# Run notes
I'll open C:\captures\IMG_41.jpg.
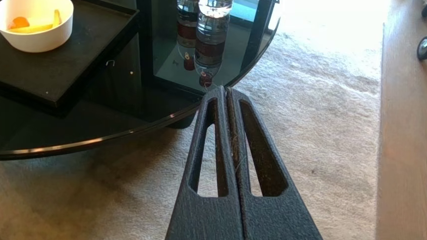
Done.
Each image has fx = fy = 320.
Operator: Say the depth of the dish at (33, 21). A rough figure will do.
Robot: 52 cm
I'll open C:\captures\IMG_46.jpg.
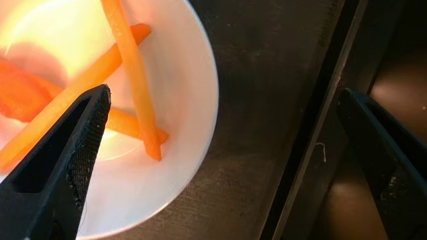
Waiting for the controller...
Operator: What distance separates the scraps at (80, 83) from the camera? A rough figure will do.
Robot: 14 cm
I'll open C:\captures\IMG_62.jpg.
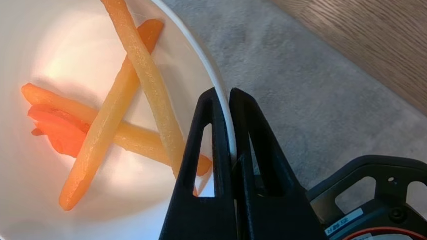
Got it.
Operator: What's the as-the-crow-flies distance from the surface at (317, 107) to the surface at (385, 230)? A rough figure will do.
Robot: 55 cm
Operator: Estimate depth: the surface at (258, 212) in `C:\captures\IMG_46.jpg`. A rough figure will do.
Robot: 19 cm
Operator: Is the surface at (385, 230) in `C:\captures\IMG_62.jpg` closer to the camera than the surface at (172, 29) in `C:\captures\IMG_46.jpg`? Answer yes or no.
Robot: No
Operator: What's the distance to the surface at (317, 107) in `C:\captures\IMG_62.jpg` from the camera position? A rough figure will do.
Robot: 77 cm
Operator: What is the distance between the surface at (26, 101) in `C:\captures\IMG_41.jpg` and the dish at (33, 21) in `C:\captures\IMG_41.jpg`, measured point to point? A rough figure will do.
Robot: 17 cm
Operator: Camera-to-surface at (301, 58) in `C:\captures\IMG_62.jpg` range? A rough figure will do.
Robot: 75 cm
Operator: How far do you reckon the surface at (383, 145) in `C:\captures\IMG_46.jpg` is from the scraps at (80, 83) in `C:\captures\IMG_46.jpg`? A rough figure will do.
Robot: 12 cm
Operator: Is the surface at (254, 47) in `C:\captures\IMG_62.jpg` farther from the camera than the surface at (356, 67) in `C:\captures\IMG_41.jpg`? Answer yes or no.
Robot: No
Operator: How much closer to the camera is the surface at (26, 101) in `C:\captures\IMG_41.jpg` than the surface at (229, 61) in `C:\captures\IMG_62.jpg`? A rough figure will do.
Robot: 33 cm
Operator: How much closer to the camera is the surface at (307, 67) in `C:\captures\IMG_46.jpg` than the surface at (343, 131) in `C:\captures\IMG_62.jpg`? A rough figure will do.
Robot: 61 cm
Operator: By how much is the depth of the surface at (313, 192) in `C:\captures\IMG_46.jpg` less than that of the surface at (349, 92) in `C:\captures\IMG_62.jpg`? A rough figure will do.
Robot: 56 cm
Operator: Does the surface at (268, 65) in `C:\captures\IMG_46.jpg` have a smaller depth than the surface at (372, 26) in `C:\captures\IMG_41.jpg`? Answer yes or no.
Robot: Yes
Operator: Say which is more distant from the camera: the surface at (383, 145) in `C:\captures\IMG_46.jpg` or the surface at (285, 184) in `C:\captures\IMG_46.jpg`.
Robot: The surface at (285, 184) in `C:\captures\IMG_46.jpg`
